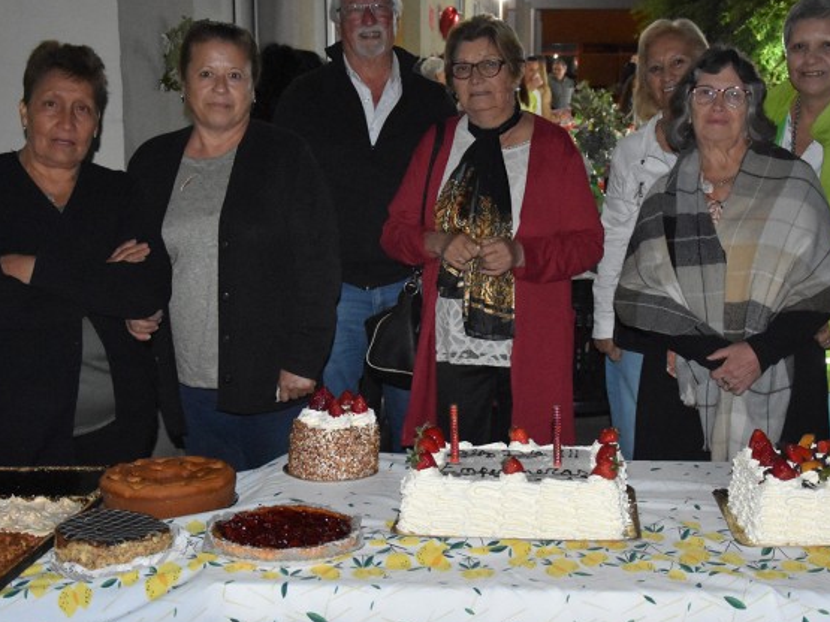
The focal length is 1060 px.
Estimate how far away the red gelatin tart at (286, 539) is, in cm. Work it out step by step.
Edge pixels: (207, 532), (361, 532)
Actual size ≈ 32.3 cm
Apparent size = 361 - 207 = 154 px
Depth = focal length * actual size / apparent size = 1060 * 32.3 / 154 = 222.3 cm
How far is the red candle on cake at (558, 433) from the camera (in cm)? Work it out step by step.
Edge pixels: (556, 405), (558, 469)
Actual size ≈ 15.0 cm
Apparent size = sqrt((558 - 556)^2 + (469 - 405)^2) = 64 px
Depth = focal length * actual size / apparent size = 1060 * 15.0 / 64 = 248.4 cm
